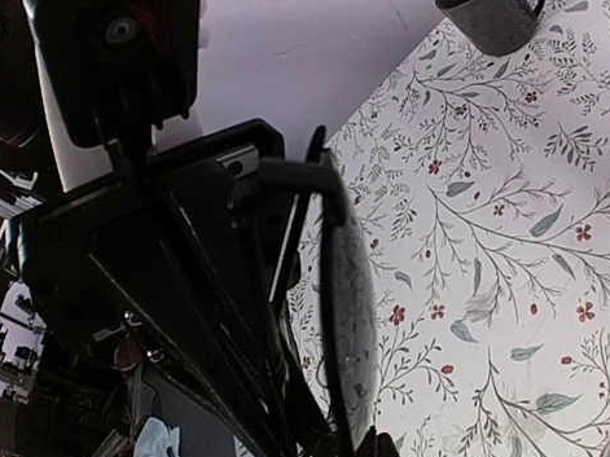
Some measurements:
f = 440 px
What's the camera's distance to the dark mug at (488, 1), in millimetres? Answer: 381 millimetres
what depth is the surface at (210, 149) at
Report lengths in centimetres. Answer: 14.8 centimetres
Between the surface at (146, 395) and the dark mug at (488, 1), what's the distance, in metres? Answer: 0.840 metres
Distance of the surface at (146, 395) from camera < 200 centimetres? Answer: yep
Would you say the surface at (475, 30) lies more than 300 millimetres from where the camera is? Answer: yep
